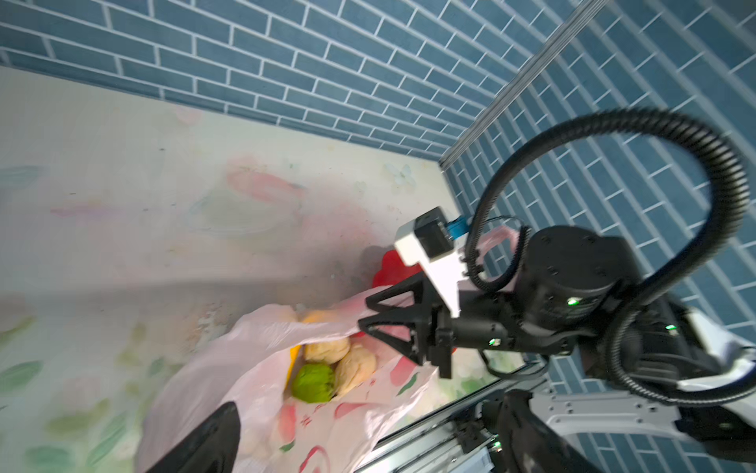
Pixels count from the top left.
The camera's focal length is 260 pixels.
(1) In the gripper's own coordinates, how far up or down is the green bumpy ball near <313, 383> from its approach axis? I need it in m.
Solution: Move 0.27 m down.
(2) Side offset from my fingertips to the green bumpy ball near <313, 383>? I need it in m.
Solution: 0.08 m to the left or so.
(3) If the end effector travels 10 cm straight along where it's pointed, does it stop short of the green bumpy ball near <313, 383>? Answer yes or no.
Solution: Yes
